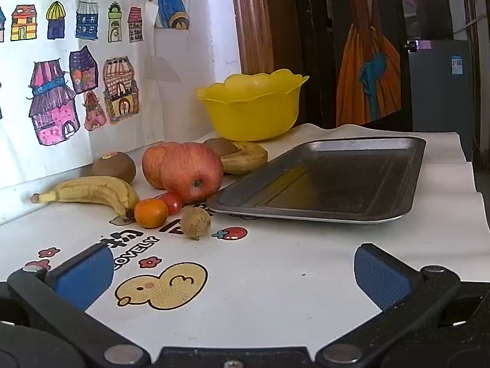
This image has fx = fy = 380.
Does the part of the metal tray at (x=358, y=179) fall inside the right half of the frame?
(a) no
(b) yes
(b)
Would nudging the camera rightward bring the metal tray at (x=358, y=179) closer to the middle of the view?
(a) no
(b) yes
(b)
